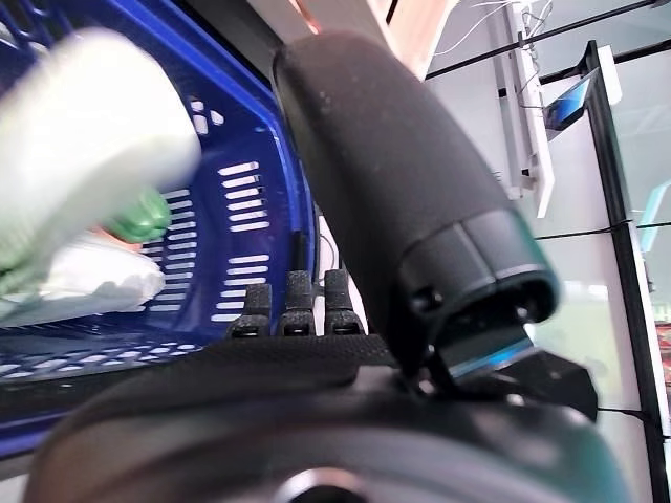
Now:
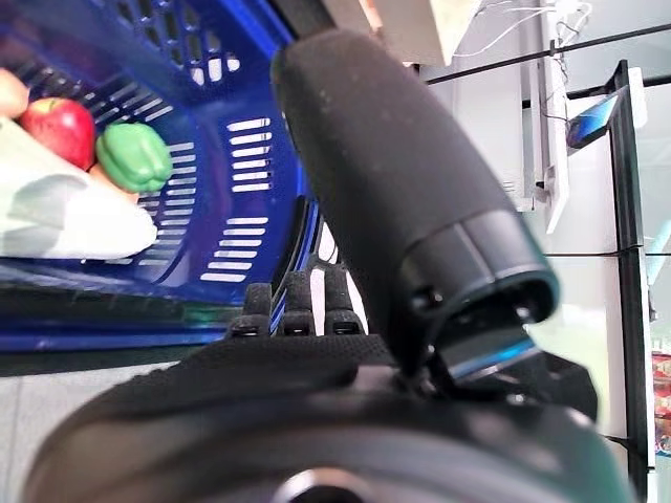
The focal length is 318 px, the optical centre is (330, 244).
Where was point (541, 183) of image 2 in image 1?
[526, 171]
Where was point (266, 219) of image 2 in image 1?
[267, 256]
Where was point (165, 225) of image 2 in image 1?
[171, 270]
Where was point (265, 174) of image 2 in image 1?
[261, 213]
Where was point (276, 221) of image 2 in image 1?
[276, 258]
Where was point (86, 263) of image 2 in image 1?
[99, 318]
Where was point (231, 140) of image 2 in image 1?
[224, 184]
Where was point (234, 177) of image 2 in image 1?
[231, 218]
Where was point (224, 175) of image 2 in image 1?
[222, 217]
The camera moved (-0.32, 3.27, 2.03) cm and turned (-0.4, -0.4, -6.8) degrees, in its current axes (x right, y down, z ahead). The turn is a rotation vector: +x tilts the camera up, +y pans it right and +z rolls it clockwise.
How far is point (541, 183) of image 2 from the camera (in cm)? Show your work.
In image 1: (526, 171)
Lens distortion: small
With the camera's turn undone = (526, 171) rotated by (0.4, 0.4, 6.8) degrees = (537, 192)
Shift in y = 192 - 183 = 9 px, too small to triangulate
Depth by eye ≈ 116.6 cm
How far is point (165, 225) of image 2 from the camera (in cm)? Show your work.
In image 1: (171, 270)
Lens distortion: small
With the camera's turn undone = (171, 270) rotated by (0.4, 0.4, 6.8) degrees = (172, 249)
Shift in y = 249 - 225 = 24 px
Pixels from centre = 249 - 244 = 5 px
Depth = (focal length × move down - pixels from centre × move ahead) / shift = (318 × 3.27 - 5 × 2.03) / 24 = (1039.86 - 10.15) / 24 = 1029.71 / 24 = 42.9 cm
